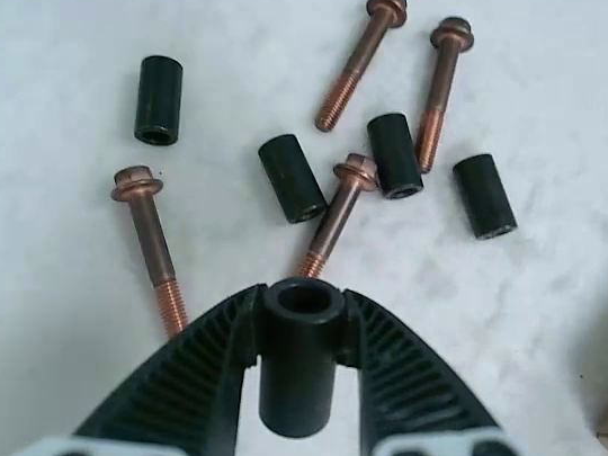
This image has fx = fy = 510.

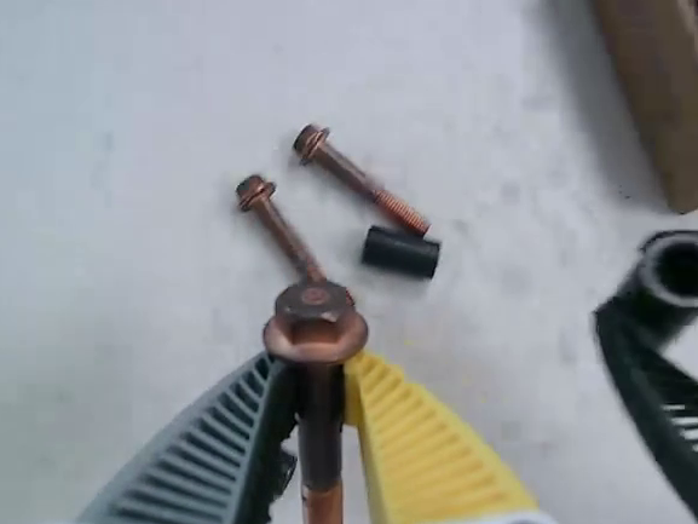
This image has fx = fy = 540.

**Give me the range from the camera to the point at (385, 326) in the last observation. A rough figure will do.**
246 mm

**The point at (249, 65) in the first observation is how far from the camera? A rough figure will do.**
234 mm

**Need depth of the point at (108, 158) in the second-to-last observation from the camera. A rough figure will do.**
218 mm

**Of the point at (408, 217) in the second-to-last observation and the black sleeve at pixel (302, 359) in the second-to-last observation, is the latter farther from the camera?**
nope

